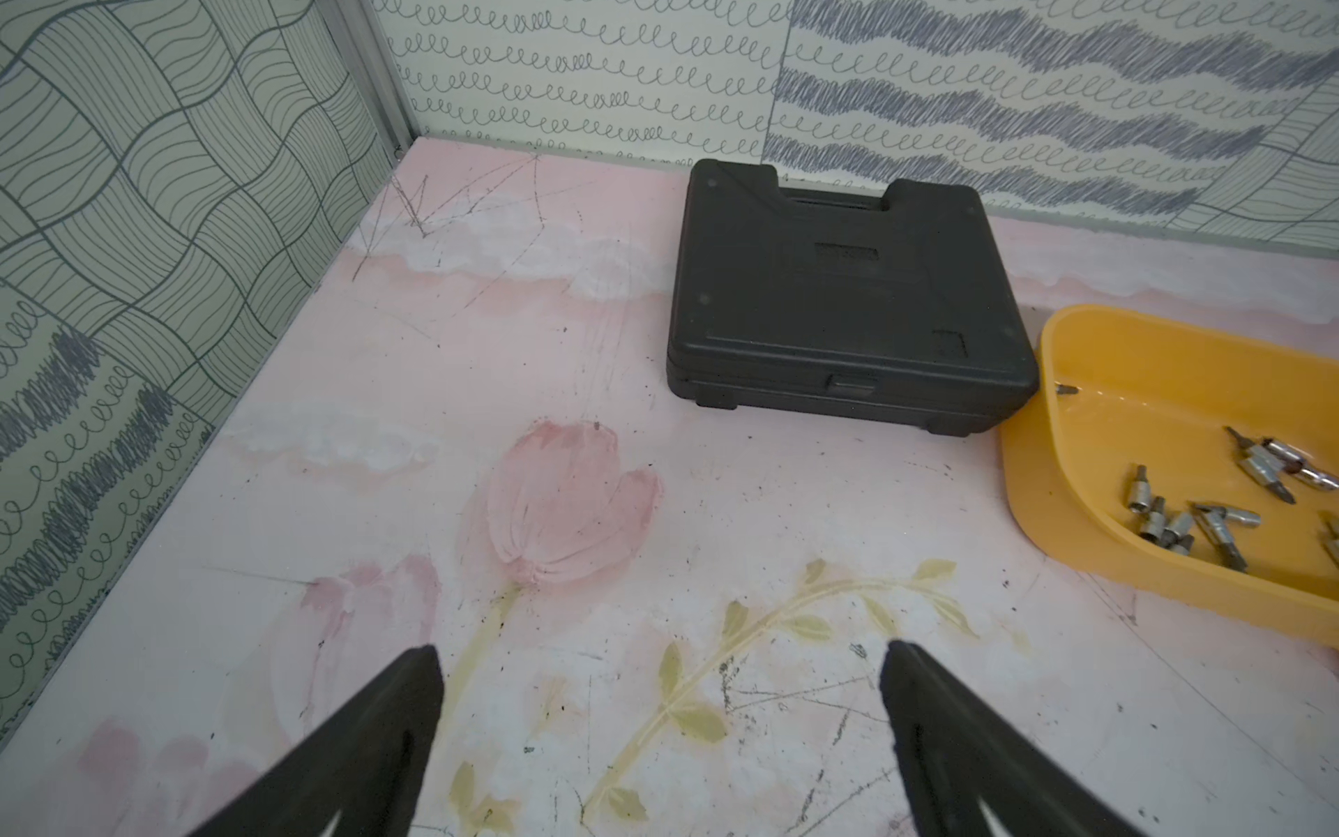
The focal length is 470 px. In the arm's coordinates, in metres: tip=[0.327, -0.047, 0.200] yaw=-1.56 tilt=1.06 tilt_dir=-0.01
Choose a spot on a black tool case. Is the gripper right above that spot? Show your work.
Black tool case: pixel (848, 309)
Spot straight below the gripper: (654, 719)
Error right in the picture ≈ 0.124 m
Error up in the picture ≈ 0.207 m
Picture right, in the arm's axes = (cos(yaw), sin(yaw)) = (cos(-1.56), sin(-1.56)) = (0.011, -1.000)
Picture up, in the arm's axes = (-sin(yaw), cos(yaw)) = (1.000, 0.011)
Move = error right × picture right + error up × picture up = 0.124 × (0.011, -1.000) + 0.207 × (1.000, 0.011) = (0.208, -0.122) m
New position = tip + move = (0.327, -0.047) + (0.208, -0.122) = (0.535, -0.169) m
Length of the move = √(0.208² + (-0.122)²) = 0.241 m
Lined up (within 0.02 m)? 0.241 ≥ 0.02, so no
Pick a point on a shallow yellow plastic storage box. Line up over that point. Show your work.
Shallow yellow plastic storage box: pixel (1164, 379)
Spot straight below the gripper: (654, 719)
Error right in the picture ≈ 0.358 m
Error up in the picture ≈ 0.186 m
Picture right, in the arm's axes = (cos(yaw), sin(yaw)) = (cos(-1.56), sin(-1.56)) = (0.011, -1.000)
Picture up, in the arm's axes = (-sin(yaw), cos(yaw)) = (1.000, 0.011)
Move = error right × picture right + error up × picture up = 0.358 × (0.011, -1.000) + 0.186 × (1.000, 0.011) = (0.190, -0.356) m
New position = tip + move = (0.327, -0.047) + (0.190, -0.356) = (0.517, -0.403) m
Length of the move = √(0.190² + (-0.356)²) = 0.404 m
Lined up to begin with (within 0.02 m)? 0.404 ≥ 0.02, so no
